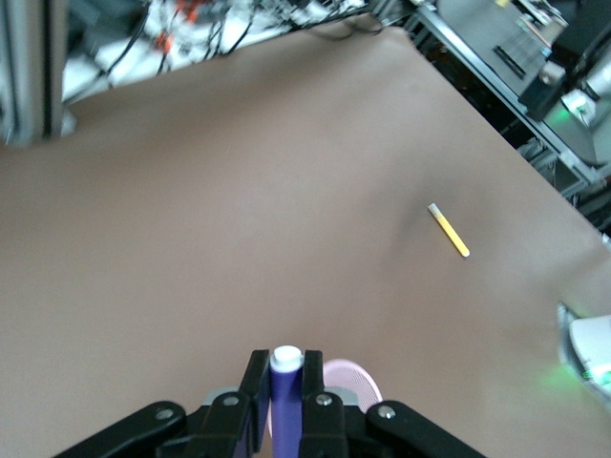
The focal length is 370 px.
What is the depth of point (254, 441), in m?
0.12
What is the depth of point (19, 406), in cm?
31.0
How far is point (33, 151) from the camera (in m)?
0.42
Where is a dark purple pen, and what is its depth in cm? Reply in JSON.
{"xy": [287, 401], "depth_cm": 14.4}
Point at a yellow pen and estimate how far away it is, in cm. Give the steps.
Pixel: (449, 230)
Opposite edges: (431, 205), (467, 256)
Apparent size = √((467 − 431)² + (256 − 205)²) = 62 px
Real size ≈ 13.2 cm
Depth = focal length × real size / apparent size = 370 × 13.2 / 62 = 78.8 cm
